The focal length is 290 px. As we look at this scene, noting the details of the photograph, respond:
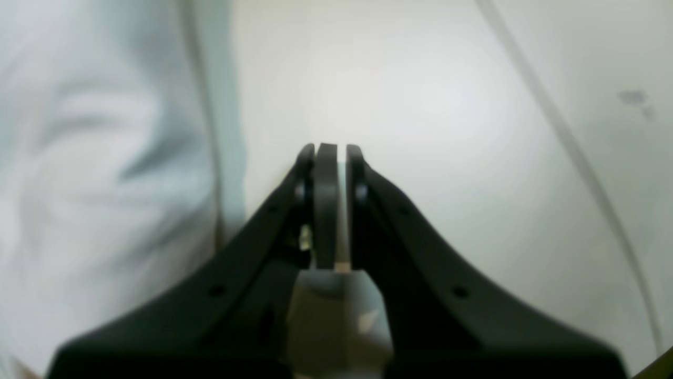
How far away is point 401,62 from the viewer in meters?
0.121

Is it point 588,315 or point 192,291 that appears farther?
point 588,315

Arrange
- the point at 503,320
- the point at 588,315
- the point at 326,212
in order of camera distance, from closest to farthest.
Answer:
the point at 503,320 → the point at 326,212 → the point at 588,315

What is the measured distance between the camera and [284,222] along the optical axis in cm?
8.1

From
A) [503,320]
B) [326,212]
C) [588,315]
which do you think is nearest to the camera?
[503,320]

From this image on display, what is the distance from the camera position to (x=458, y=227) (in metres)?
0.125

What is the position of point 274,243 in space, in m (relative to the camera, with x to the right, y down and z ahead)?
(-0.016, 0.013, 0.072)

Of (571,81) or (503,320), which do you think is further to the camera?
(571,81)

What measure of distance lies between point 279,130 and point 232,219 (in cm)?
4.6

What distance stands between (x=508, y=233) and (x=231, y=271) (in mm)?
115

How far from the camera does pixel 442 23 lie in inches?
4.68

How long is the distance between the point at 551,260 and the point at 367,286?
8.1 centimetres

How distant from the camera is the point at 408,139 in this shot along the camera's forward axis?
12.3cm

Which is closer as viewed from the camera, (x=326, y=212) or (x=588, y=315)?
(x=326, y=212)

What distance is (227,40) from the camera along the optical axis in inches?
4.84

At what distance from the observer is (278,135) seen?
0.125m

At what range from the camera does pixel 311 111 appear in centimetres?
12.4

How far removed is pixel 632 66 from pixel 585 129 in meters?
0.032

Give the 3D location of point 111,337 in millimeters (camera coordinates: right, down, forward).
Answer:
(-36, 24, 46)

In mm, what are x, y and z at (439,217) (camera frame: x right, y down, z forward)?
(44, 12, 125)

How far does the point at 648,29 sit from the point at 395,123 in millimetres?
111

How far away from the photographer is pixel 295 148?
0.411 ft

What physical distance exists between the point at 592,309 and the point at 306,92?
0.158 metres
